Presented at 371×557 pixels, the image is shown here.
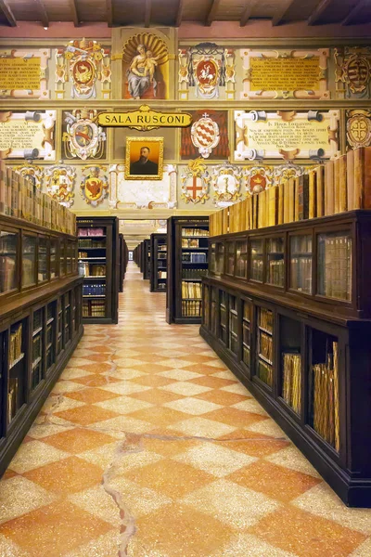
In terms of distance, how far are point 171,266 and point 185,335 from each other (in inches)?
80.1

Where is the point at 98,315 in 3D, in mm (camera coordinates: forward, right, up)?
(9789, -1794, -758)

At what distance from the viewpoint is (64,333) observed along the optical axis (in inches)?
228

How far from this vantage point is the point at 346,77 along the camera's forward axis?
996cm

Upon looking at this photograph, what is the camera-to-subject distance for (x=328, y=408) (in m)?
2.85

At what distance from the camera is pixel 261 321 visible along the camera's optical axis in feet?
14.6

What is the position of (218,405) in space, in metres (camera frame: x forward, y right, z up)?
(4.32, 0.30, -1.16)

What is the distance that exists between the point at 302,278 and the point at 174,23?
8.55 m

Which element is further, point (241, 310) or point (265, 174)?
point (265, 174)

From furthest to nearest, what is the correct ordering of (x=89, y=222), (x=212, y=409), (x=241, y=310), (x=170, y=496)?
(x=89, y=222)
(x=241, y=310)
(x=212, y=409)
(x=170, y=496)

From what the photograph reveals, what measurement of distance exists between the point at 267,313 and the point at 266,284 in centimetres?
34

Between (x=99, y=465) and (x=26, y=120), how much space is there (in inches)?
341

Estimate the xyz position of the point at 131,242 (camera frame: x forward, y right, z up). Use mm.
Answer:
(37906, -4347, 2861)

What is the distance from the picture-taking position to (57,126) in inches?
391

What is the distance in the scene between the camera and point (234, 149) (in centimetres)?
1009

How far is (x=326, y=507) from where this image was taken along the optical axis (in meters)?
2.49

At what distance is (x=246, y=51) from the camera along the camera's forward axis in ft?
33.2

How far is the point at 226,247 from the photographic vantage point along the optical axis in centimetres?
653

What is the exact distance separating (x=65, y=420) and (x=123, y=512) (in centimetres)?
160

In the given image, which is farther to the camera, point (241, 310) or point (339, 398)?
point (241, 310)

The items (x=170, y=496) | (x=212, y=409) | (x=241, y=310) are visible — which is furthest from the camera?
(x=241, y=310)

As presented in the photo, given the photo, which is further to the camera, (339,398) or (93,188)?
(93,188)

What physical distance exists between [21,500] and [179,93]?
9.10 m
